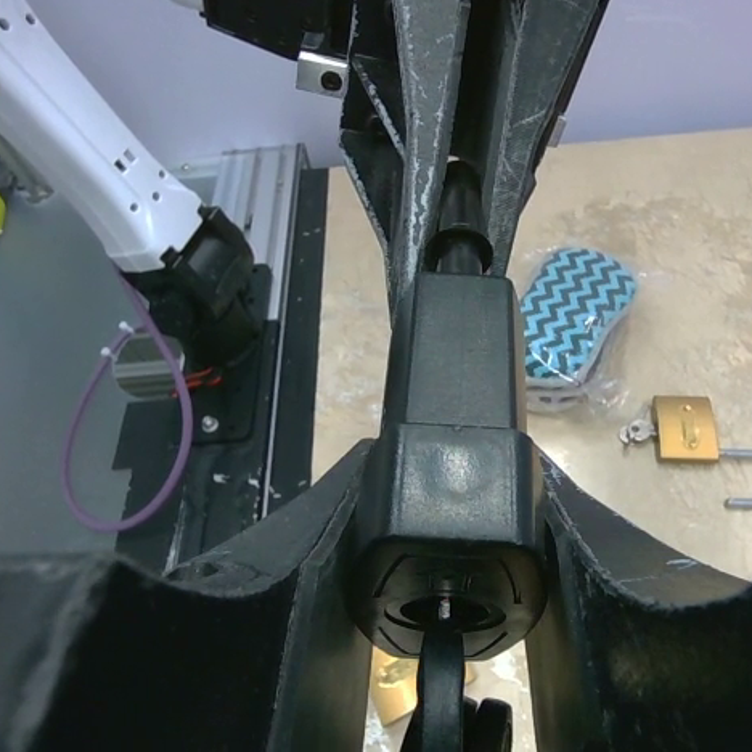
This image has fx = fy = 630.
Q1. what's the real distance the zigzag pouch @ (579, 310) to the brass padlock @ (686, 429)
In cm, please.
A1. 12.8

Q2. check: width of the brass padlock @ (686, 429) < 10 centimetres?
A2. Yes.

Q3. please estimate depth for the brass padlock @ (686, 429)
In cm, please.
A3. 50.2

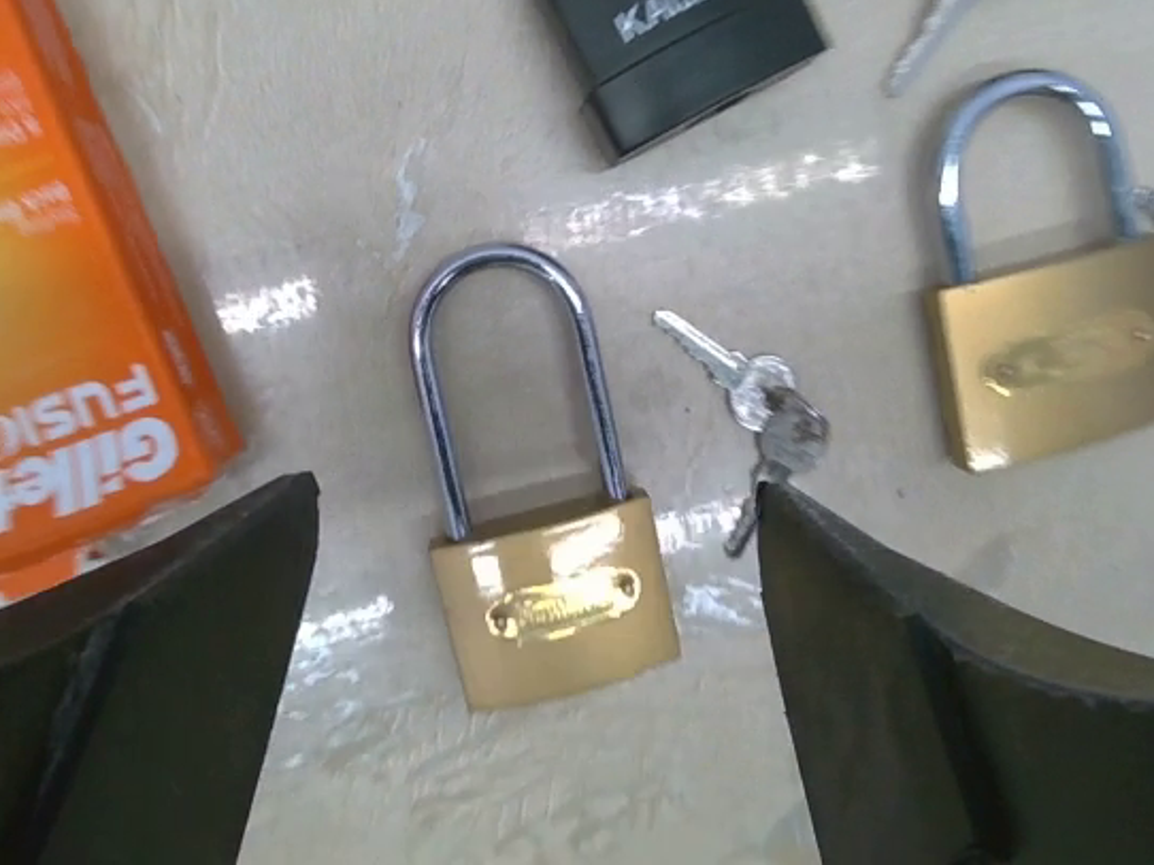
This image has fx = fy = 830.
Q4. what's the real distance the black padlock @ (684, 3) to the small brass padlock @ (546, 578)
In cm, please.
A4. 13.8

Q5. check: width of the small brass padlock @ (546, 578) < 2.1 centimetres?
A5. No.

Q6. please estimate depth for the black padlock @ (684, 3)
In cm, please.
A6. 18.2

